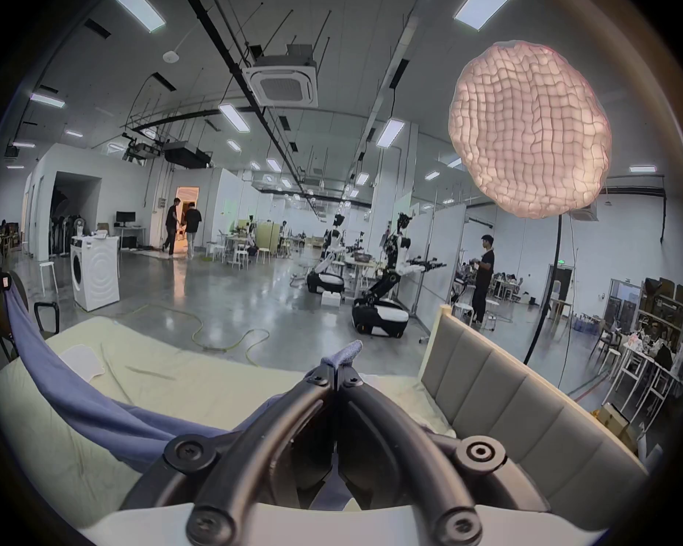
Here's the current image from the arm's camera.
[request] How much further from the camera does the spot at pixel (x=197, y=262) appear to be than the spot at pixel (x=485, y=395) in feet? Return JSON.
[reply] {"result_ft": 14}
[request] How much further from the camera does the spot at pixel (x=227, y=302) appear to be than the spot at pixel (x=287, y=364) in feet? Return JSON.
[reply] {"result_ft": 4}
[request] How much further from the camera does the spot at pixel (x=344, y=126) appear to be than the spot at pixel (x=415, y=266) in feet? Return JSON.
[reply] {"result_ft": 10}
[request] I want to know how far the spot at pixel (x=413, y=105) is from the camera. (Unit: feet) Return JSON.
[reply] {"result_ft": 13}
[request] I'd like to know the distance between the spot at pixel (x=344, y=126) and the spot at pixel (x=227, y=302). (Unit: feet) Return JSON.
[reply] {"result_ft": 19}
